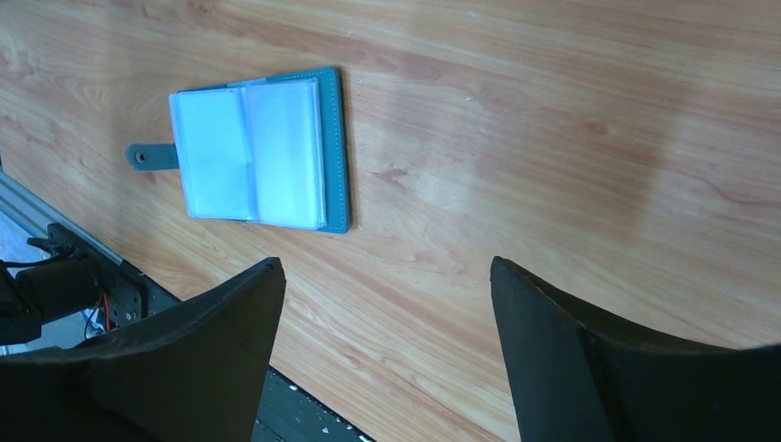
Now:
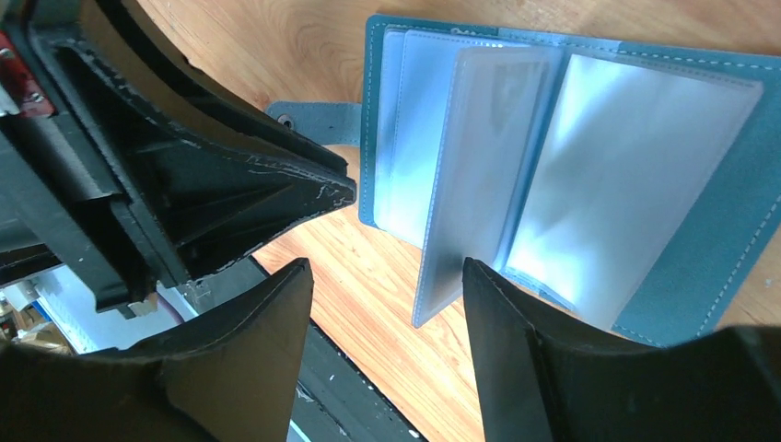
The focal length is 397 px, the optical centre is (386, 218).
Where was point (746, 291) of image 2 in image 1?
[358, 157]
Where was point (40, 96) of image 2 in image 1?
out of view
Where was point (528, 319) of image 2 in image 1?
on the gripper
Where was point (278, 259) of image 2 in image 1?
[183, 284]
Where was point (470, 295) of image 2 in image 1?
on the gripper
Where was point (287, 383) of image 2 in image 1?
on the gripper
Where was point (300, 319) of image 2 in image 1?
on the gripper
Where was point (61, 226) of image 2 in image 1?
out of view
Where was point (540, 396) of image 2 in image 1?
on the gripper
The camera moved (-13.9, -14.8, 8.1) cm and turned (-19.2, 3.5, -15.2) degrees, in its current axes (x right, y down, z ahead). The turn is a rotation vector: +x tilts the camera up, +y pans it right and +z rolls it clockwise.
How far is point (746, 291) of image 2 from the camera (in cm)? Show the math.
In image 1: (358, 157)
Lens distortion: small
With the camera's turn undone = (358, 157) rotated by (19.2, -3.5, 15.2) degrees = (367, -1)
Disparity in x = 367 - 746 = -379 px
Pixels from centre = 367 - 386 = -19 px
Depth = (focal length * move right - pixels from centre * move ahead) / disparity = (397 * (-13.9) - (-19) * 8.1) / (-379) = (-5518.3 - (-153.9)) / (-379) = -5364.4 / (-379) = 14.2 cm
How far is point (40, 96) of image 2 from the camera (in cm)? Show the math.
In image 1: out of view, so can't triangulate
Estimated depth ≈ 8.9 cm
